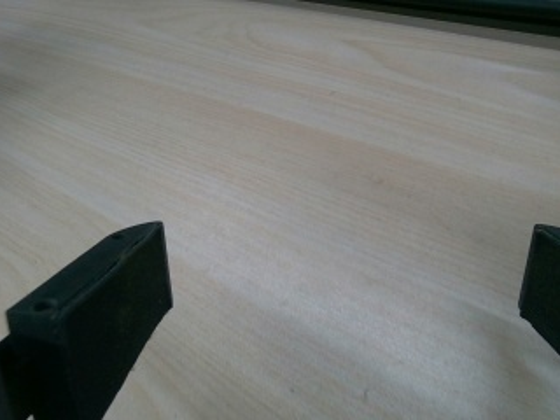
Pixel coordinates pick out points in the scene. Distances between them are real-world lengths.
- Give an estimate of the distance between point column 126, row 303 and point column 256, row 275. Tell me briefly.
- Estimated: 6.1 cm.
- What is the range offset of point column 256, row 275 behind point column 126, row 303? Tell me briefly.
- Roughly 5.7 cm farther from the camera.
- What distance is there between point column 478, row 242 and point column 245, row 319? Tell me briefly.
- ~8.1 cm
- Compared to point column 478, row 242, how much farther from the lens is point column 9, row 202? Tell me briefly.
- I'd say 6.4 cm.
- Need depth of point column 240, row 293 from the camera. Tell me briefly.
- Looks like 13.0 cm.
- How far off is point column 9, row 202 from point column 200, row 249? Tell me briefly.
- Just about 10.6 cm.
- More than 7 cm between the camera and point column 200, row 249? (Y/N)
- Y
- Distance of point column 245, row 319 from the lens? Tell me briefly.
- I'd say 12.4 cm.
